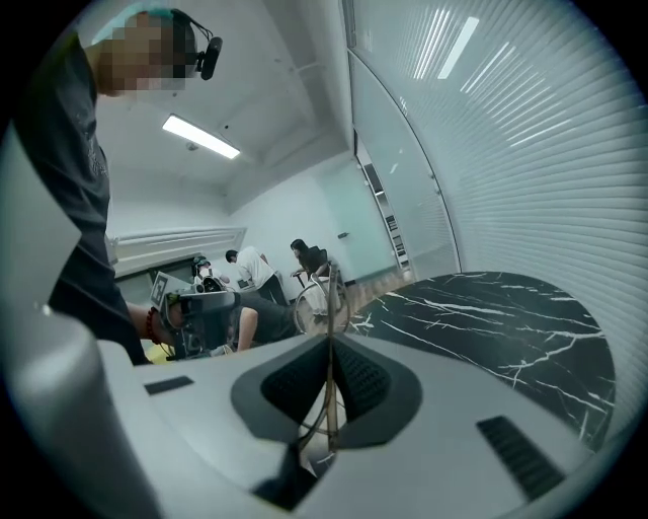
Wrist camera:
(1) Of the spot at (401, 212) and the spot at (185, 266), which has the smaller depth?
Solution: Between the spot at (401, 212) and the spot at (185, 266), the one that comes first in depth is the spot at (401, 212).
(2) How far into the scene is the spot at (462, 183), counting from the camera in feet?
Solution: The spot at (462, 183) lies at roughly 1.7 feet from the camera.
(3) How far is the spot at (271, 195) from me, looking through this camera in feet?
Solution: Looking through the camera, the spot at (271, 195) is about 10.0 feet away.
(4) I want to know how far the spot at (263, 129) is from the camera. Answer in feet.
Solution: From the lens, the spot at (263, 129) is about 7.5 feet away.
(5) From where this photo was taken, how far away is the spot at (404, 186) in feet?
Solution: The spot at (404, 186) has a depth from the camera of 3.8 feet.
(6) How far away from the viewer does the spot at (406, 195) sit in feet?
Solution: The spot at (406, 195) appears at a camera distance of 3.9 feet.
